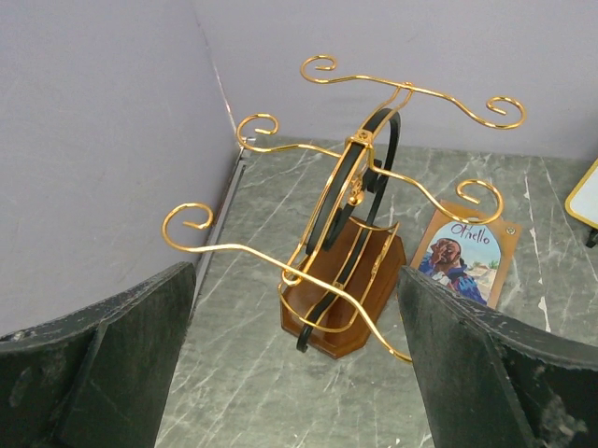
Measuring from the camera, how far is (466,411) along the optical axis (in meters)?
0.087

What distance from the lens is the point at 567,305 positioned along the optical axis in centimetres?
50.8

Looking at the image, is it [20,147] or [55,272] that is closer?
[20,147]

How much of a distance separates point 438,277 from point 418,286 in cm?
45.7

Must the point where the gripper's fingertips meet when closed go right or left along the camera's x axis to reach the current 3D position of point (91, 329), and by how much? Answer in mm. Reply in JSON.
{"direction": "left", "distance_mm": 48}

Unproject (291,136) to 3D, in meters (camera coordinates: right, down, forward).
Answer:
(-0.014, -0.180, 0.733)

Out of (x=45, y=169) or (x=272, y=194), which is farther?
(x=272, y=194)

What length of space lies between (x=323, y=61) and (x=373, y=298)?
376mm

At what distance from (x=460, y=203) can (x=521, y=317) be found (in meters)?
0.203

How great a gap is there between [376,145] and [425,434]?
1.588ft

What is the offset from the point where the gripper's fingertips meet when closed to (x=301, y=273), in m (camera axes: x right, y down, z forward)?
(0.001, 0.018, 0.132)

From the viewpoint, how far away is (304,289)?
0.535 metres

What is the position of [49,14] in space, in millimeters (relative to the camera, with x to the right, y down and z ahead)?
(-210, -179, 306)

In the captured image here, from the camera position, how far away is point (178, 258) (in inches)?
22.22

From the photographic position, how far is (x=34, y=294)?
31.9 cm

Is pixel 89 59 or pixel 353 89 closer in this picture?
pixel 89 59

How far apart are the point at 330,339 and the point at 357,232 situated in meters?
0.172

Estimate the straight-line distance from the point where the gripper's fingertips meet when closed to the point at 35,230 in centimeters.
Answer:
28.2

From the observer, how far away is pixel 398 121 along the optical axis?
417 mm

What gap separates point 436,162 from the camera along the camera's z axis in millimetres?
664

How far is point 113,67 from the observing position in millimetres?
385

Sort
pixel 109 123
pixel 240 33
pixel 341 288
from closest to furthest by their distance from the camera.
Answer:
pixel 109 123, pixel 341 288, pixel 240 33

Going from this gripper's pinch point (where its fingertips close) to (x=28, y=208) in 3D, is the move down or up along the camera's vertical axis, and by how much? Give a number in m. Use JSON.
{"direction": "up", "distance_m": 0.034}

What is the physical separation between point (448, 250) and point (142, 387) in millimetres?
539

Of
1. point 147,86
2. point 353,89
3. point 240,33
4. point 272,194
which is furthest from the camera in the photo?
point 272,194

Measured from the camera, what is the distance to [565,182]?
0.616 metres

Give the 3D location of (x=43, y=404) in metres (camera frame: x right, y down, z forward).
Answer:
(-0.045, 0.031, 0.064)
